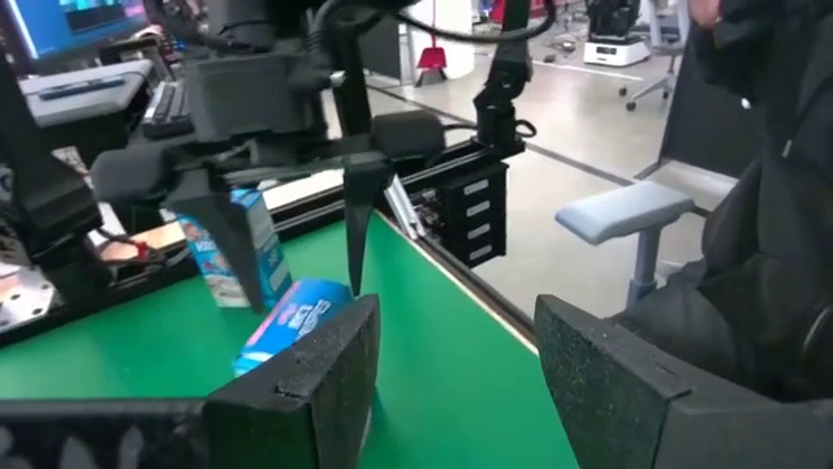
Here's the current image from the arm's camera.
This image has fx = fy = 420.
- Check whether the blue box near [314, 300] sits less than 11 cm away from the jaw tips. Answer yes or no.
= No
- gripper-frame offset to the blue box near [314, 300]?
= 7.4 cm left; 6.5 cm down; 12.8 cm forward
